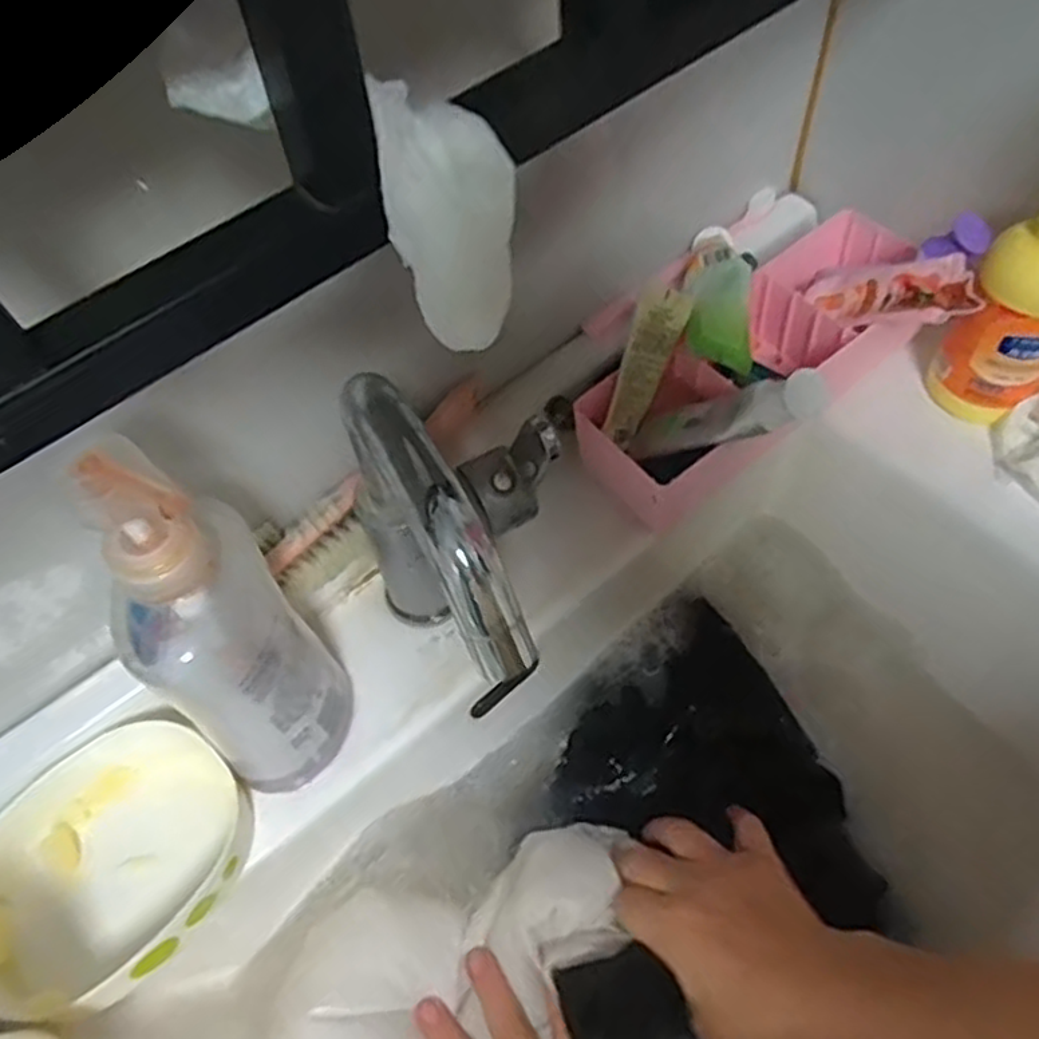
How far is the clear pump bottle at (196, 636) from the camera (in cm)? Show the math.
Endpoints: (88, 450), (310, 782)
Actual size ≈ 17.5 cm
Size in the image = sqrt((310 - 88)^2 + (782 - 450)^2) = 399 px
Focal length ≈ 840 px
Distance from the camera = focal length * actual size / size in the image = 840 * 17.5 / 399 = 36.8 cm
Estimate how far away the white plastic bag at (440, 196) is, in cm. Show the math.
Endpoints: (437, 101), (473, 351)
Actual size ≈ 7.2 cm
Size in the image = sqrt((473 - 437)^2 + (351 - 101)^2) = 253 px
Distance from the camera = focal length * actual size / size in the image = 840 * 7.2 / 253 = 23.9 cm
